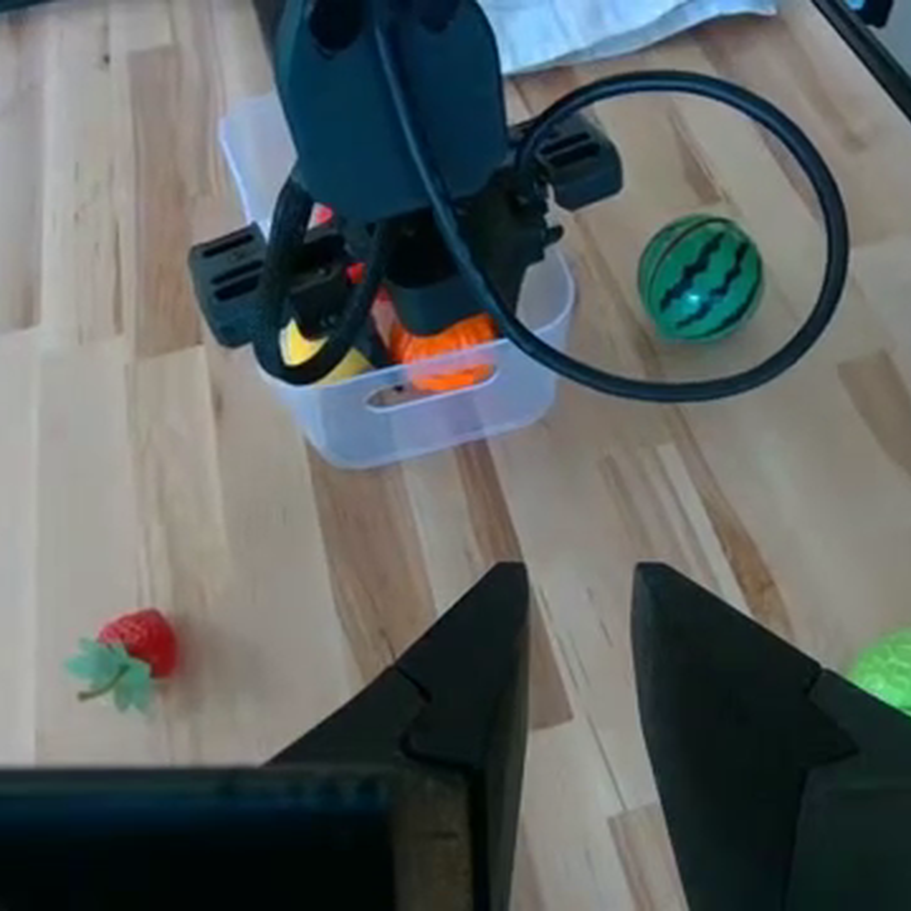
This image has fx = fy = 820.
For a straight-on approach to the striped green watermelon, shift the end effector 3 inches to the right and 0 inches up.
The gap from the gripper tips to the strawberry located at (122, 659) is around 11 inches.
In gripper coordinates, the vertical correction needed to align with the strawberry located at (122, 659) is 5 inches down.
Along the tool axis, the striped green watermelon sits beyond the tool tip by 12 inches.
